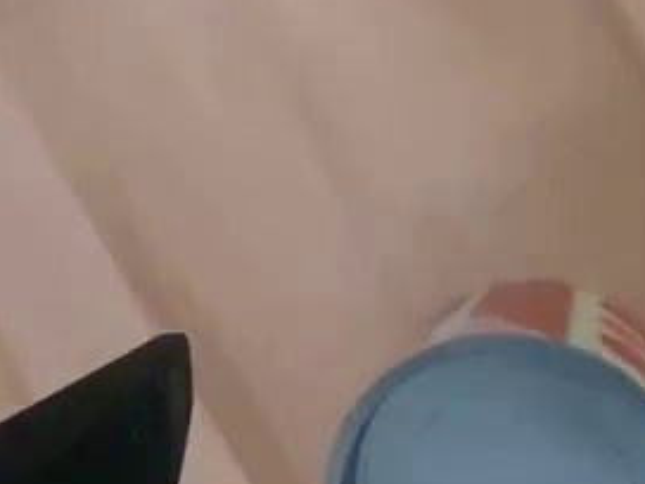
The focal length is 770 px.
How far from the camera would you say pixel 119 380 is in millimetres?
89

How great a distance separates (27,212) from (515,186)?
13.2 cm

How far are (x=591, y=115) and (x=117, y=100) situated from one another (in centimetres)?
11.9

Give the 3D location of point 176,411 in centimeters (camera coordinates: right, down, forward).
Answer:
(-1.8, 2.1, 9.9)

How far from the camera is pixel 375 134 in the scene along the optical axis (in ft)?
0.595

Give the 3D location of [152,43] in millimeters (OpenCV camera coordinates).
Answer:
(-43, -50, 198)

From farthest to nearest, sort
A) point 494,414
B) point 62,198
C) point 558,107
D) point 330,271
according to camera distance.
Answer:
1. point 62,198
2. point 330,271
3. point 558,107
4. point 494,414

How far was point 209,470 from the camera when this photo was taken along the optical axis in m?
0.206

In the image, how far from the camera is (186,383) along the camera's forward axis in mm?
104

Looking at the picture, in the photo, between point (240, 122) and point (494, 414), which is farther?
point (240, 122)

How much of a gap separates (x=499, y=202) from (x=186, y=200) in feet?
0.261

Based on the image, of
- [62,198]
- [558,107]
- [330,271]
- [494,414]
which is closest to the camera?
[494,414]

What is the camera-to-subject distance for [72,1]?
0.204 metres

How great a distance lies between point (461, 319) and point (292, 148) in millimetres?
62

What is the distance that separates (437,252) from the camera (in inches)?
7.07

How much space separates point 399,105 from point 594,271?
2.29 inches

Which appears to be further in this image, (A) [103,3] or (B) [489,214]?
(A) [103,3]

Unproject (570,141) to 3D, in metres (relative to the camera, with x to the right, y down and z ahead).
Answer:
(0.055, -0.022, 0.167)

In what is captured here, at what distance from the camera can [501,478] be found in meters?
0.125

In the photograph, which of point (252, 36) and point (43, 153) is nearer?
point (252, 36)

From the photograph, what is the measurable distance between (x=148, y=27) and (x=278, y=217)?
0.059 meters

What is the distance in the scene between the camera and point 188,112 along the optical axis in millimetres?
197

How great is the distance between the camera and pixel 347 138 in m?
0.184
